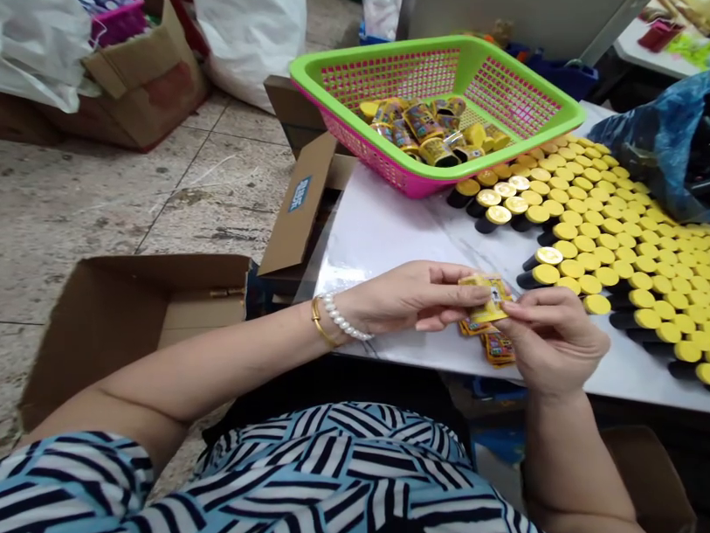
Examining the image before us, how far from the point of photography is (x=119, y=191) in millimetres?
1238

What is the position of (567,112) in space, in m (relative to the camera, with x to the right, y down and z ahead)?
(0.305, -0.295, 0.362)

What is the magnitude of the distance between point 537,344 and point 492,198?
24.5cm

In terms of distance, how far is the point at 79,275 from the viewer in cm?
75.4

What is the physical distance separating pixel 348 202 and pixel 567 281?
298mm

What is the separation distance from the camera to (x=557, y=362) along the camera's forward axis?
0.191 meters

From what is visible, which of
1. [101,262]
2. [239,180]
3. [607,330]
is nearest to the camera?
[607,330]

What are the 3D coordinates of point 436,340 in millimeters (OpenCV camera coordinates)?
(89, 109, 298)

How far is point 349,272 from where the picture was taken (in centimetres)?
32.6

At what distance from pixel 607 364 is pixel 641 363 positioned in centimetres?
5.4

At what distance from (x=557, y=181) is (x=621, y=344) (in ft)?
1.021

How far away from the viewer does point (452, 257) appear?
1.121ft

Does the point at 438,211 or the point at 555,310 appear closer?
the point at 555,310

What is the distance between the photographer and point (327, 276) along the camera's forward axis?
1.071ft

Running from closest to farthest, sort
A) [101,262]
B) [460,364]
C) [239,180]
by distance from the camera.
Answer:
[460,364], [101,262], [239,180]

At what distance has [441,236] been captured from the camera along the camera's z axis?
0.355 meters

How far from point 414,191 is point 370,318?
0.226 m

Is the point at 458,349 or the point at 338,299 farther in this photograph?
the point at 458,349

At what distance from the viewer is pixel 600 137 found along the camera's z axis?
43.1 cm

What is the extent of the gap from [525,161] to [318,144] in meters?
0.557

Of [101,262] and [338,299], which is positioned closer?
[338,299]

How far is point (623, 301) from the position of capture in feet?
1.055

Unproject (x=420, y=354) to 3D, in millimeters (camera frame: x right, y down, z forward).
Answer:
(69, 124, 289)
